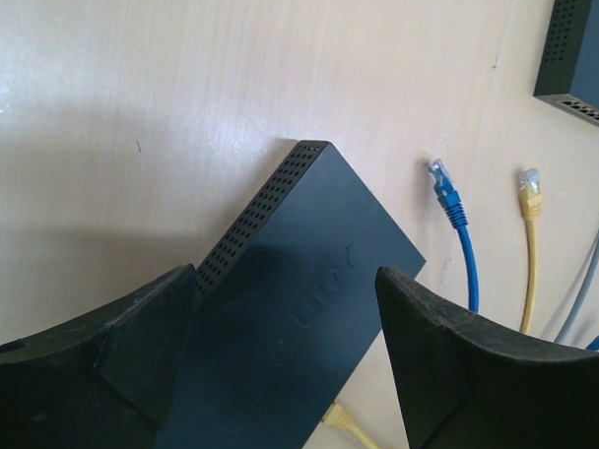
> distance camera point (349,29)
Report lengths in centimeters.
about 19.4 cm
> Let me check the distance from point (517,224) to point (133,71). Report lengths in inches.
about 11.7 in
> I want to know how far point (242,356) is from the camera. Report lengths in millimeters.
about 168 mm
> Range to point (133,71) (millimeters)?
about 148 mm
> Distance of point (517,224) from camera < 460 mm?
yes
